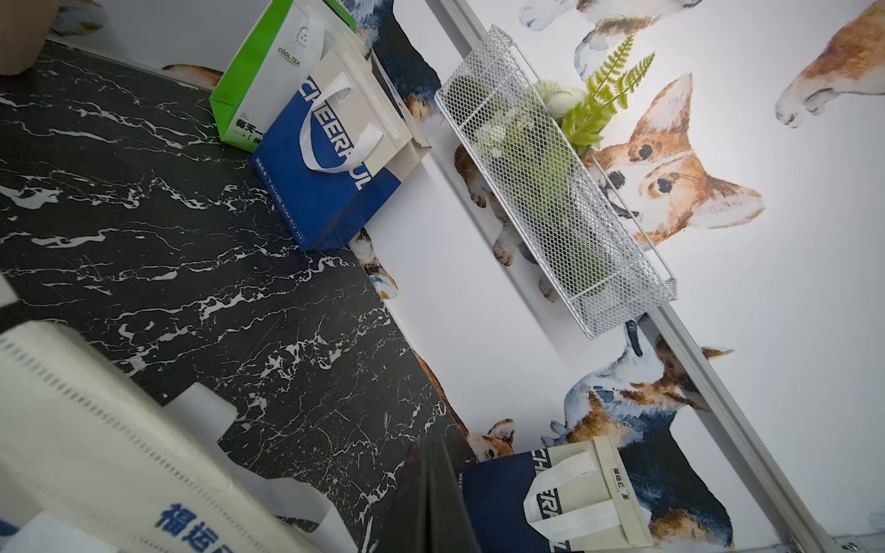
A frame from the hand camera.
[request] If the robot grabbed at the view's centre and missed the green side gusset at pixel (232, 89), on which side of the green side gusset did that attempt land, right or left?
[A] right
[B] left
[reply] [A] right
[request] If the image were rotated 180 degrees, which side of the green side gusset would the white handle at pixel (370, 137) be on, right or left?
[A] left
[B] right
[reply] [A] left
